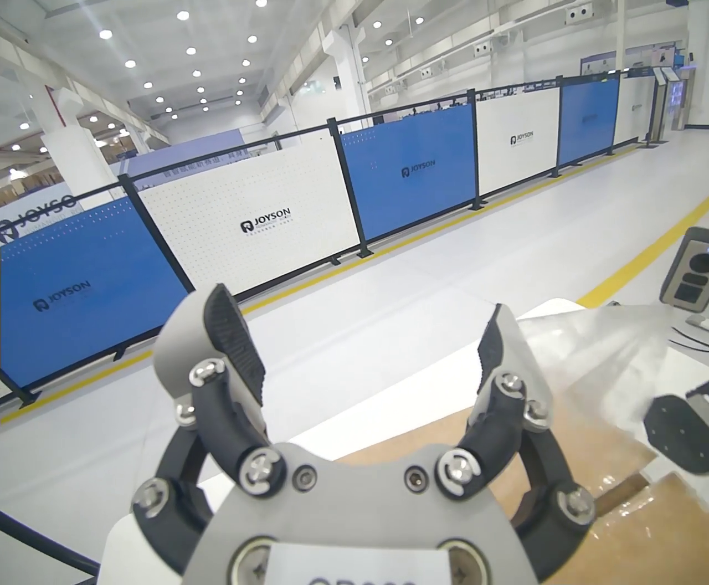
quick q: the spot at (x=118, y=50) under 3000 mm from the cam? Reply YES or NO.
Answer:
NO
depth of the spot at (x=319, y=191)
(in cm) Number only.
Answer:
219.5
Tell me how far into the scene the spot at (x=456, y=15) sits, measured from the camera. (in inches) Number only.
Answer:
229.2
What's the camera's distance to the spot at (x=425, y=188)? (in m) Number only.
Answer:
2.617
